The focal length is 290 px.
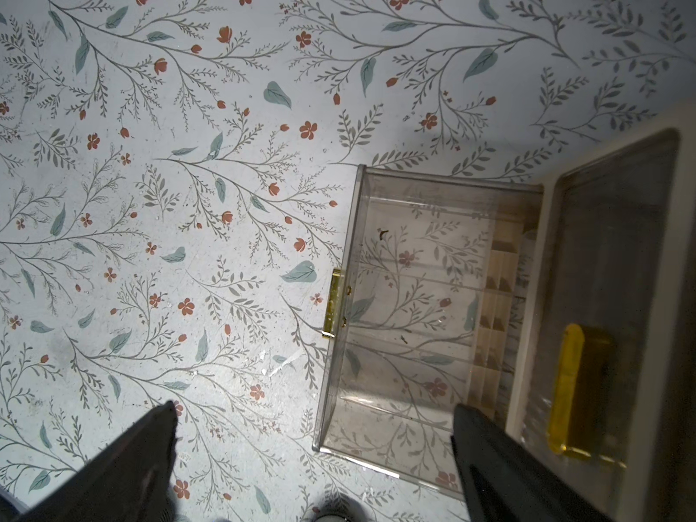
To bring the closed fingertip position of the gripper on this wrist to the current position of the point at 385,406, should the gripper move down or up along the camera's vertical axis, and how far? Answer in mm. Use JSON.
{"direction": "down", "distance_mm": 70}

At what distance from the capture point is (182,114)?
0.276 m

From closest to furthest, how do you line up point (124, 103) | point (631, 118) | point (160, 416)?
point (160, 416) → point (631, 118) → point (124, 103)

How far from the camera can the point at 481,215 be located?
25.9cm

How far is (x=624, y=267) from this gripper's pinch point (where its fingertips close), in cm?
12.6

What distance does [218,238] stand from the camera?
0.274 meters

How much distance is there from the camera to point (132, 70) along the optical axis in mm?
279

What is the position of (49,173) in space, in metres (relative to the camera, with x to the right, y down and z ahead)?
(-0.327, -0.090, 0.285)

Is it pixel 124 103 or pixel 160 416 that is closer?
pixel 160 416

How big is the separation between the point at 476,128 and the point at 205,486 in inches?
15.63

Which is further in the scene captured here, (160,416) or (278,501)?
(278,501)

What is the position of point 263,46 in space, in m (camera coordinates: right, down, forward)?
(-0.082, -0.193, 0.271)

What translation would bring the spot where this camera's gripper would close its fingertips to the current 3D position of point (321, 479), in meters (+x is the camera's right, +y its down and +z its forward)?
(-0.016, 0.137, 0.173)

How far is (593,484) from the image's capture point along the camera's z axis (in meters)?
0.123

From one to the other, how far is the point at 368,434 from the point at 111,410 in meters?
0.264

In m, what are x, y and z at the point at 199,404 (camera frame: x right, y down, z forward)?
(-0.147, 0.131, 0.275)

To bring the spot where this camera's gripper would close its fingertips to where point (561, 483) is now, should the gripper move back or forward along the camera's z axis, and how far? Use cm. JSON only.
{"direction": "back", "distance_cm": 2.4}

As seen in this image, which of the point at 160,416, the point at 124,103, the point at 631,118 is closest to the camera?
the point at 160,416

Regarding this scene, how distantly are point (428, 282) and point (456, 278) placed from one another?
0.91 inches

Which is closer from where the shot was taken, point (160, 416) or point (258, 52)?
point (160, 416)

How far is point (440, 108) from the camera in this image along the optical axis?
262mm

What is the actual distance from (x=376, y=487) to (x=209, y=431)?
163mm

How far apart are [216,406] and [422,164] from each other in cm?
28.6

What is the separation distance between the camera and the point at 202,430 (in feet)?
0.903

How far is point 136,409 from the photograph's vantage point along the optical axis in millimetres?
279

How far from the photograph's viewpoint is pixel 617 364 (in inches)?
4.69

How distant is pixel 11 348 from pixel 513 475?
0.468 meters
